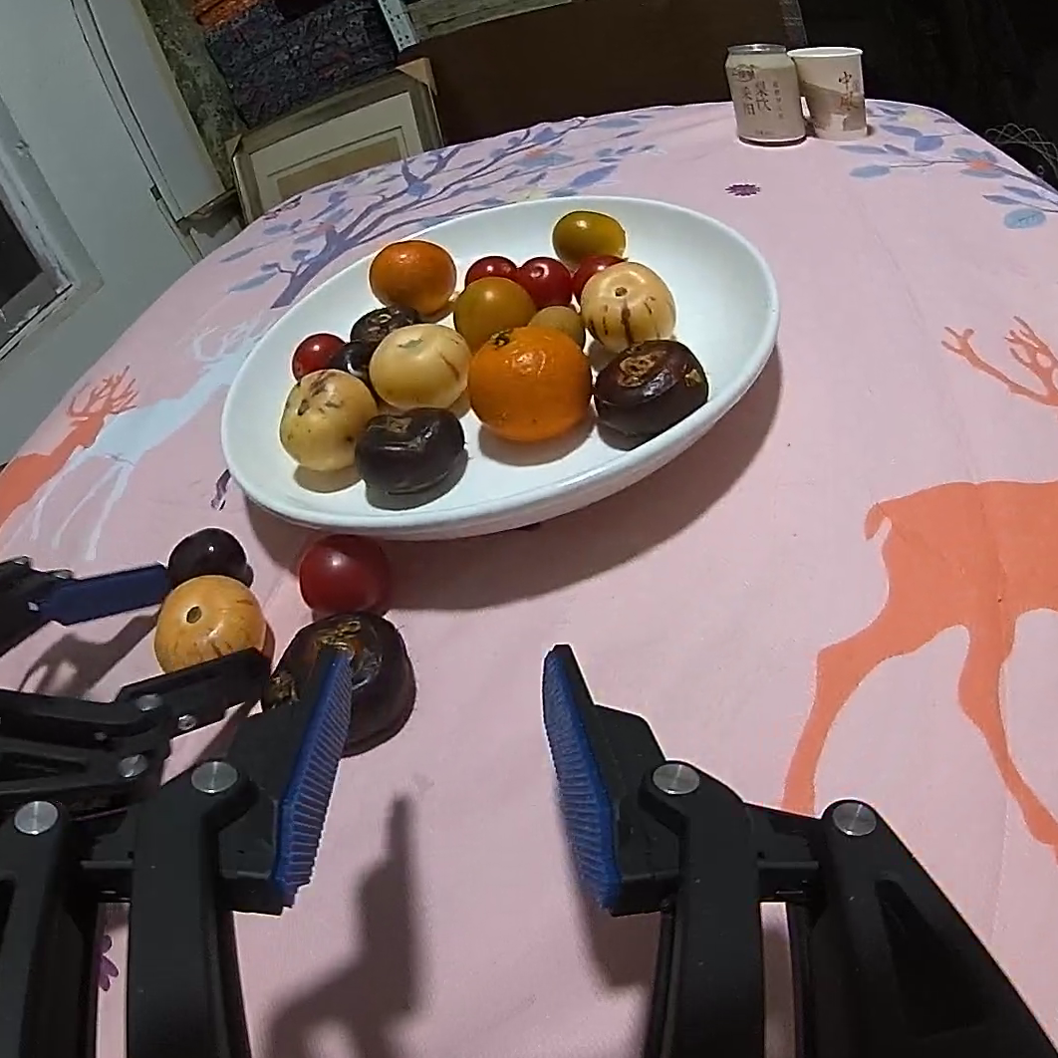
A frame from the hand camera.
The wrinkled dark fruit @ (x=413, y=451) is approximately 4.1cm in width.
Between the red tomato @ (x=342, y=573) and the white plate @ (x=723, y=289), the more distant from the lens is the white plate.
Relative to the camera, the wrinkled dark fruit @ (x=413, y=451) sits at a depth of 22.0cm.
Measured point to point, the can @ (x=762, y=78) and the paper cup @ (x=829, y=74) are 6.5cm apart.
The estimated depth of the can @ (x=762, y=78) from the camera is 37.4cm.
